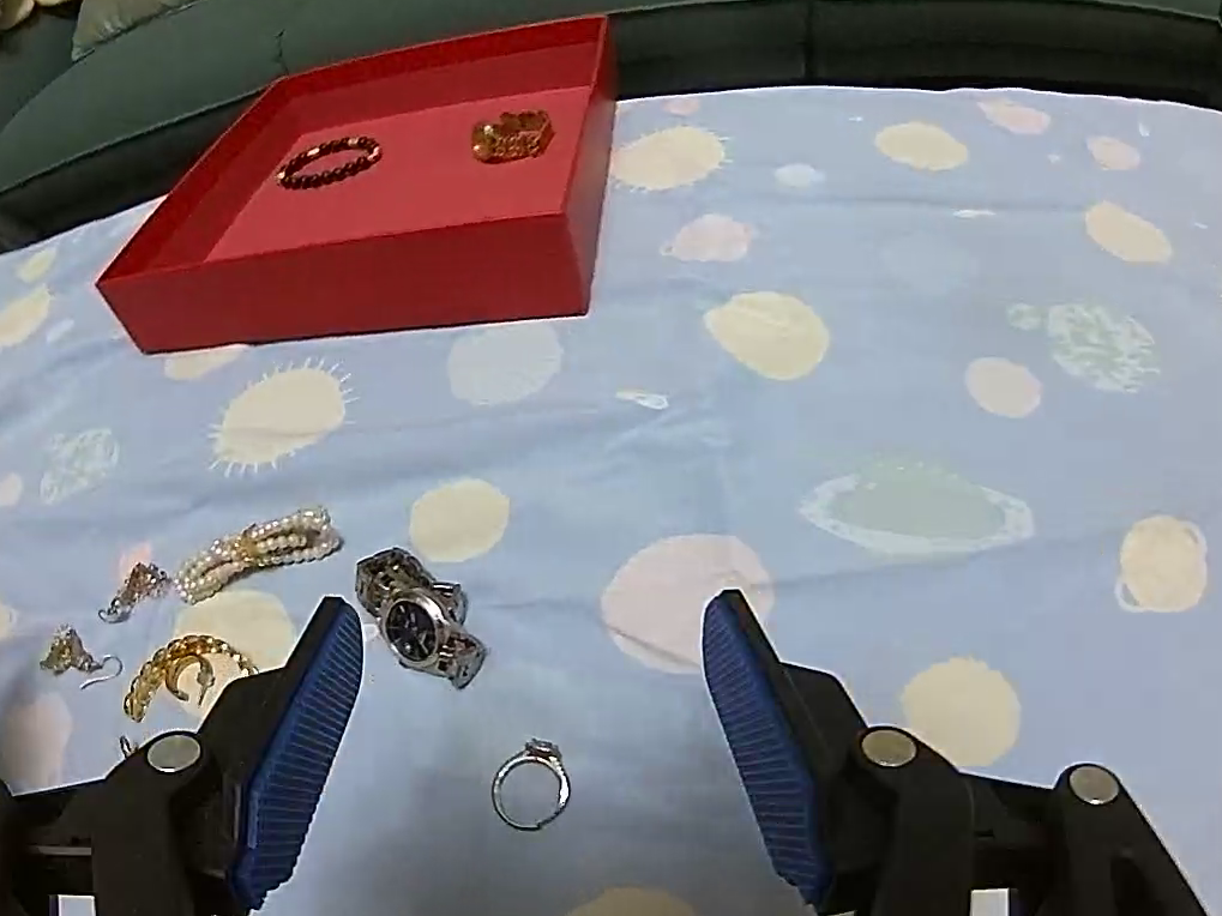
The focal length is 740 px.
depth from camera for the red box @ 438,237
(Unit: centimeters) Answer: Its depth is about 27.5 cm.
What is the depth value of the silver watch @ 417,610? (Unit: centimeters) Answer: It's 20.3 cm away.
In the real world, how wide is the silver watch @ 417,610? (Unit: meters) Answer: Just about 0.028 m.
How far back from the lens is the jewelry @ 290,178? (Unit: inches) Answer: Looks like 17.4 in.
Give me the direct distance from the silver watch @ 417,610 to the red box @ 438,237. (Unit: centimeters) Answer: roughly 14.2 cm
